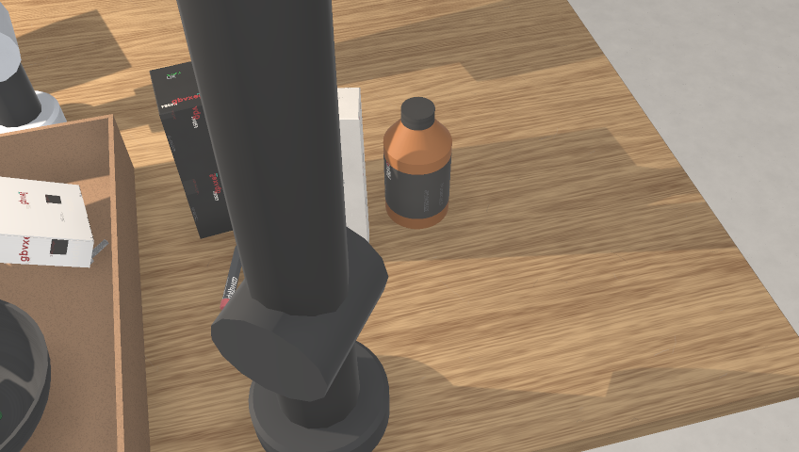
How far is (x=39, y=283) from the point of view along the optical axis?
0.70 m

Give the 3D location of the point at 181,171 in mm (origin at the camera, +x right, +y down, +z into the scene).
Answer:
(-191, -47, 666)

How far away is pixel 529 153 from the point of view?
2.653 ft

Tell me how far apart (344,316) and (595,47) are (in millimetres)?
595

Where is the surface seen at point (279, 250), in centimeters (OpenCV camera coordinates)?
(-6.4, 1.3, 40.4)

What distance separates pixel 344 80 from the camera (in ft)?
2.92

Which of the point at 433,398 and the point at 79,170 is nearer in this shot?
the point at 433,398

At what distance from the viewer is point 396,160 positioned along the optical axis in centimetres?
68.0

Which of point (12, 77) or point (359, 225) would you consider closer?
point (359, 225)

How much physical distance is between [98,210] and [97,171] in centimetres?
5.0

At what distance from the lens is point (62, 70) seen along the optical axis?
2.980ft

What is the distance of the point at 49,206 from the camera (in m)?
0.69

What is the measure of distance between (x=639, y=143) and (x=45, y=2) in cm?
77.4

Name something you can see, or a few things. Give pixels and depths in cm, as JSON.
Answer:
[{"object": "pencil", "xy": [232, 279], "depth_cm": 69.3}]

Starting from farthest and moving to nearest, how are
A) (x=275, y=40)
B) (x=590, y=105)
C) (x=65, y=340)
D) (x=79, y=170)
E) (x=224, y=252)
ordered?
(x=590, y=105) → (x=79, y=170) → (x=224, y=252) → (x=65, y=340) → (x=275, y=40)

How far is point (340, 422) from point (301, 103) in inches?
12.35

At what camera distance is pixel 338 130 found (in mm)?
383

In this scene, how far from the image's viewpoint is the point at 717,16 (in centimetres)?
237.9
